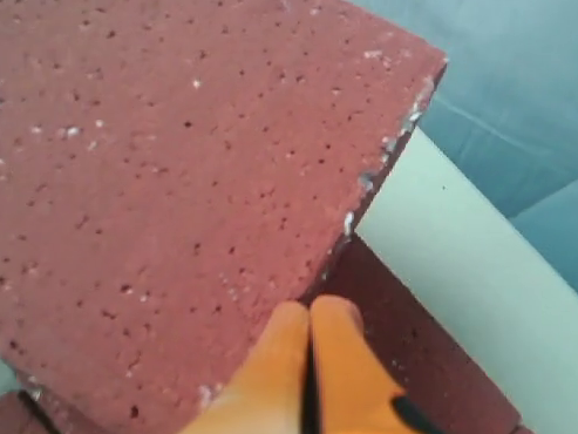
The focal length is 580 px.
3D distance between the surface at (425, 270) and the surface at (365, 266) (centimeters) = 6.3
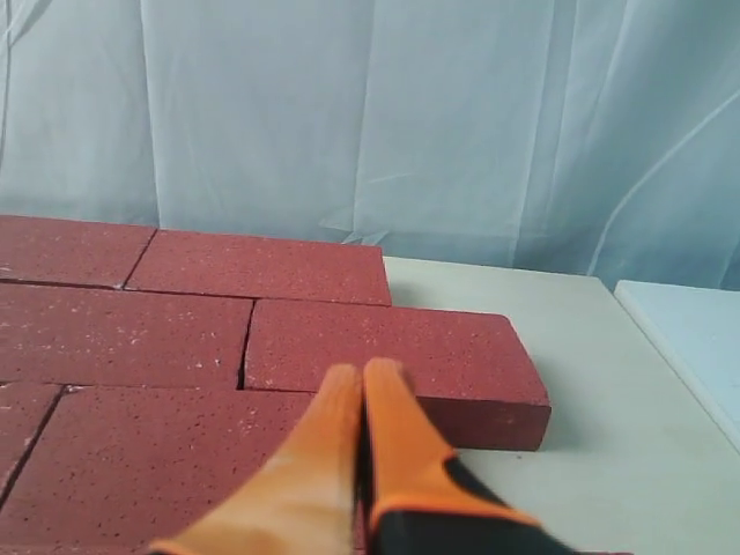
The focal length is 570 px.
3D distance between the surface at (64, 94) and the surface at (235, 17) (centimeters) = 21.6
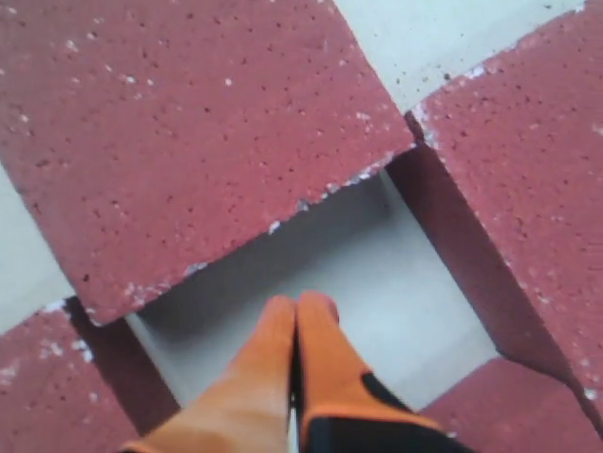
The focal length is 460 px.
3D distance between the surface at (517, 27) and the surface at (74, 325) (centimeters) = 22.2
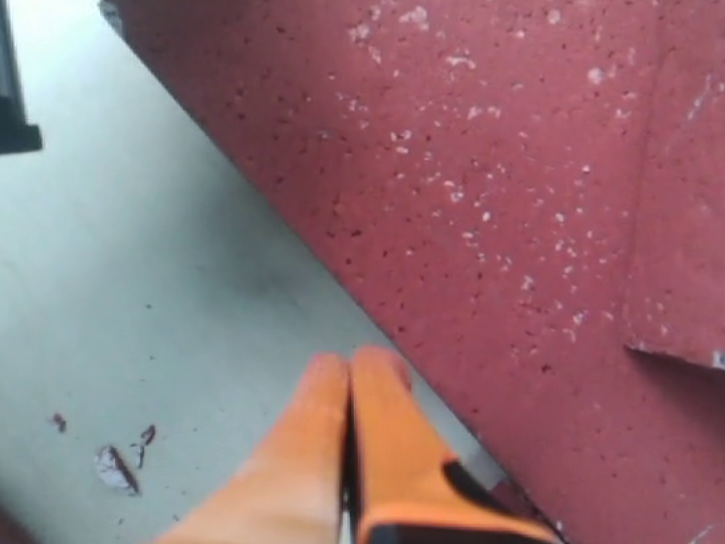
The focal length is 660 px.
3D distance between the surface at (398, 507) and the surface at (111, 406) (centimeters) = 16.0
